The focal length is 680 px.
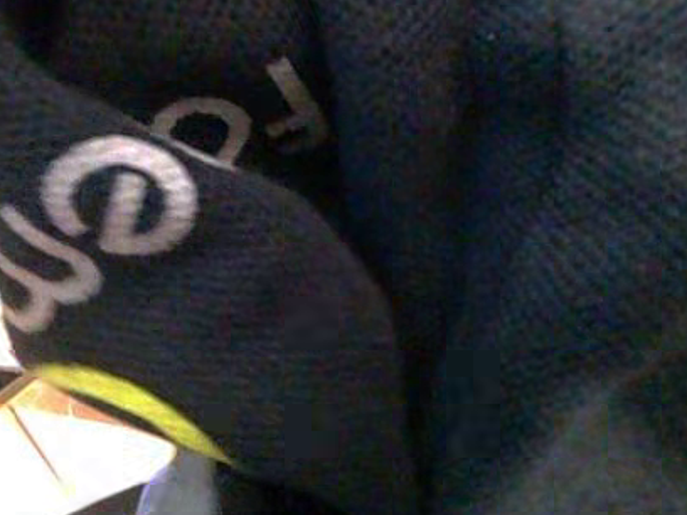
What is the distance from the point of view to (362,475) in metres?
0.066

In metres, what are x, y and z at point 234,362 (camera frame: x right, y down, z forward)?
(-0.009, 0.009, 0.058)

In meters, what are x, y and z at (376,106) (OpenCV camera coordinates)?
(0.003, -0.013, 0.057)

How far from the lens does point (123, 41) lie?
53 mm

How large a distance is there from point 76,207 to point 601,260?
0.045 m

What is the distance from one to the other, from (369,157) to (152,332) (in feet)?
0.079

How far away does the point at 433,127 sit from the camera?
0.194 feet

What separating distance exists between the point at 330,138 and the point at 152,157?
1.6 cm

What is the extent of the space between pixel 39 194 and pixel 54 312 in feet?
0.035

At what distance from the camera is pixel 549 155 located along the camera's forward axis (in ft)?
0.195

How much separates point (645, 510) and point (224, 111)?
0.168 feet

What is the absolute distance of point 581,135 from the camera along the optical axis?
2.27 inches

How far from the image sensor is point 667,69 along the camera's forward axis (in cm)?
5.5

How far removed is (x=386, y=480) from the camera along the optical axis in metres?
0.068

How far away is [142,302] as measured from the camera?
0.188 ft

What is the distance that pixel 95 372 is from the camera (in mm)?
60

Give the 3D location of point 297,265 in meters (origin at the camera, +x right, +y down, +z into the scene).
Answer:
(-0.004, 0.000, 0.058)
